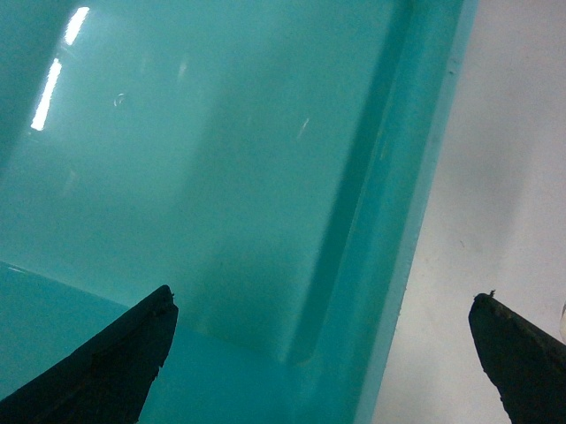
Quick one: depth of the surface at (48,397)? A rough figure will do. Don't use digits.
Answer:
Six centimetres
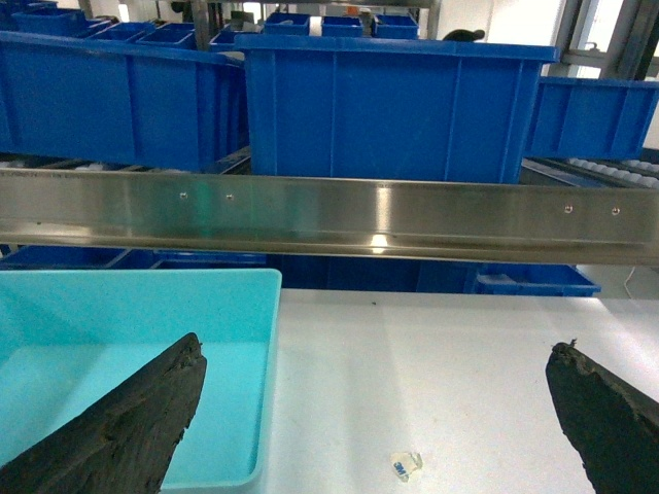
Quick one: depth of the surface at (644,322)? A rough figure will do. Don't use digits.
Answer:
Fifty-seven centimetres
